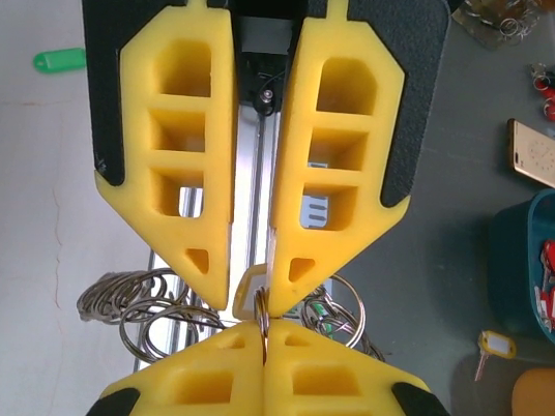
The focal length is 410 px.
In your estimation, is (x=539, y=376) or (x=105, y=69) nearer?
(x=105, y=69)

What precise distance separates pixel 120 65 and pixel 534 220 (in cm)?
54.3

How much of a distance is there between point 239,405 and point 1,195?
1.083 feet

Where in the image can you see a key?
(246, 281)

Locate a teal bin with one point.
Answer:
[533,255]

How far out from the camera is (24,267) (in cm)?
30.6

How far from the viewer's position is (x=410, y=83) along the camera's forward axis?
0.077 m

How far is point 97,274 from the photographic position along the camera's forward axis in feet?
1.065

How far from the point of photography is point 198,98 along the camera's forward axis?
0.248ft

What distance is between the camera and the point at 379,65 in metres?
0.076

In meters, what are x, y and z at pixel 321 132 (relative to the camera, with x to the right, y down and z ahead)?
(0.009, -0.015, 0.080)

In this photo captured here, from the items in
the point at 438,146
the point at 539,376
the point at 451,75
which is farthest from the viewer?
the point at 451,75

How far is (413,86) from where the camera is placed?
77mm

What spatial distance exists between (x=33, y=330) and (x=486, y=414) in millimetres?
435

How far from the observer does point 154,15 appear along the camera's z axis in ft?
0.235

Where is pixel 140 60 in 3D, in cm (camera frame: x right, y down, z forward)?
(-2.6, -2.7, 7.3)

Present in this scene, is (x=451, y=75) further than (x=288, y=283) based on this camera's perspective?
Yes

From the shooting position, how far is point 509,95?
1.857 feet

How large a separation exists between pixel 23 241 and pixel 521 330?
47.8 centimetres

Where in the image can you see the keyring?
[263,322]
